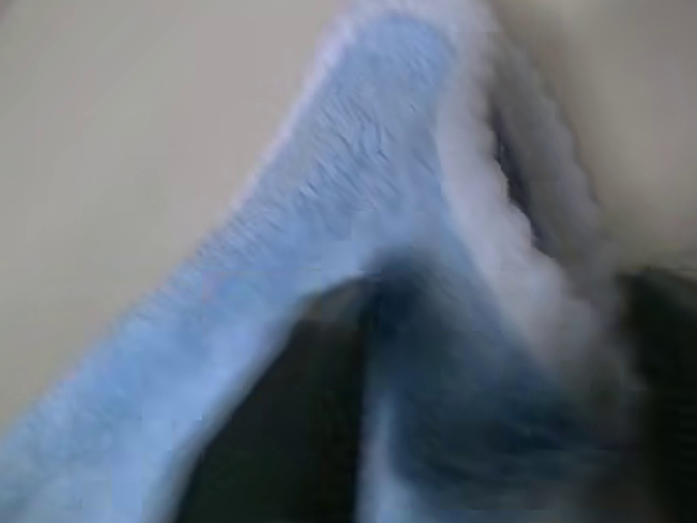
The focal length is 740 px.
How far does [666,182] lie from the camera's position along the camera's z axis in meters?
0.091

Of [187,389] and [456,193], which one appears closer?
[456,193]

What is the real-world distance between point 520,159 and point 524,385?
0.101ft

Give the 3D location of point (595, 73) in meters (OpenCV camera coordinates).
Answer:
(0.036, -0.027, 0.104)

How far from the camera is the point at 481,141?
94 mm

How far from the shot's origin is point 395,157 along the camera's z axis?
0.377 ft

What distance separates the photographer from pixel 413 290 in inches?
4.08

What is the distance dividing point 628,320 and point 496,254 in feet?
0.055

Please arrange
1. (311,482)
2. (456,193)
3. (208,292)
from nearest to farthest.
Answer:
(311,482)
(456,193)
(208,292)

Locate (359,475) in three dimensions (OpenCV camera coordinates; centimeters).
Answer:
(0.1, 2.1, 7.5)

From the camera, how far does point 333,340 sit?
8.1 cm

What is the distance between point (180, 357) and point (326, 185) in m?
0.054

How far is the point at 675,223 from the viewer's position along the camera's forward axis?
0.291 ft

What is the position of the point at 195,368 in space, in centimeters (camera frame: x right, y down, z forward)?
(-3.0, 2.1, 15.3)

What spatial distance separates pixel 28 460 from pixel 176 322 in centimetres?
7.5

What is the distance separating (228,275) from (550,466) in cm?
8.0

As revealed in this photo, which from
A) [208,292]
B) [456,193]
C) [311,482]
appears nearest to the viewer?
[311,482]

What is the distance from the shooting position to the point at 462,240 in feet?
0.306

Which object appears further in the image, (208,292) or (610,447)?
(208,292)

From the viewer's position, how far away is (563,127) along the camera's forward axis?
0.310ft

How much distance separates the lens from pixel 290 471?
67 millimetres

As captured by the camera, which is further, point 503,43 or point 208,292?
point 208,292

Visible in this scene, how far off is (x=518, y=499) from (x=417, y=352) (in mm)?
24
